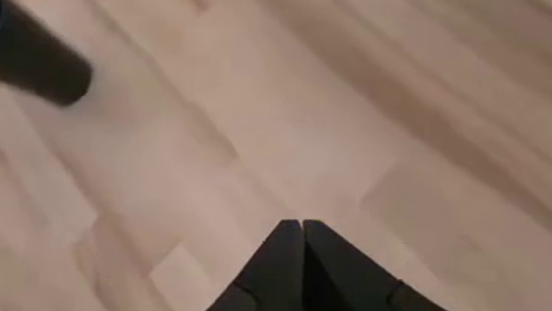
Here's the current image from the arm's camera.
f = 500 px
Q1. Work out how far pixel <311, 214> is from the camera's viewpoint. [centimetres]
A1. 41.5cm

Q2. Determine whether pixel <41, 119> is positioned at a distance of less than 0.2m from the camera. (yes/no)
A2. no

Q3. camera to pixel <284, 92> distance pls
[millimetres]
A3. 450mm

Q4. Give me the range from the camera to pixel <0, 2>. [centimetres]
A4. 39.5cm

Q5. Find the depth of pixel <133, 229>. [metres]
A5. 0.456m

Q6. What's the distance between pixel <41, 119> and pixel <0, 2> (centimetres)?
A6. 15.3cm

